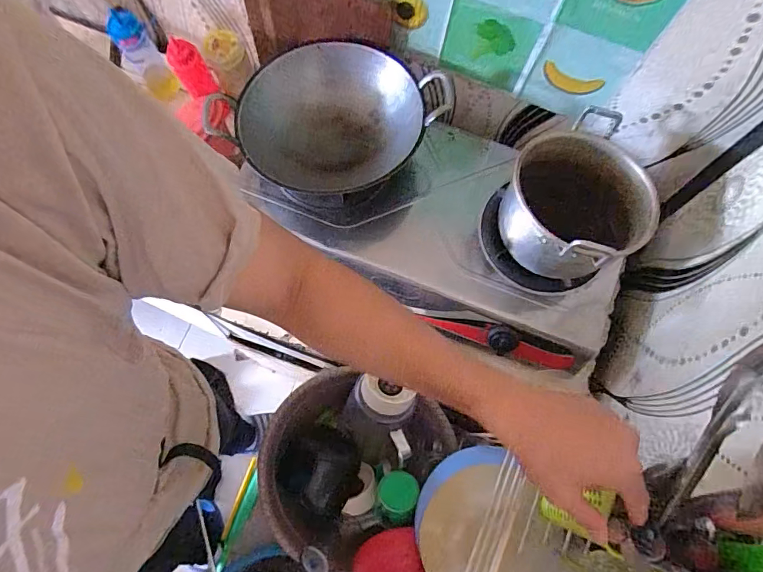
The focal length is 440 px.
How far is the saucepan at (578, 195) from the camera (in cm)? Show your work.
Edges: (501, 242), (644, 169)
Physical size ≈ 24.8 cm
Size in pixels = √((644 - 501)² + (242 - 169)²) = 161 px
Depth = focal length × physical size / size in pixels = 440 × 24.8 / 161 = 67.8 cm
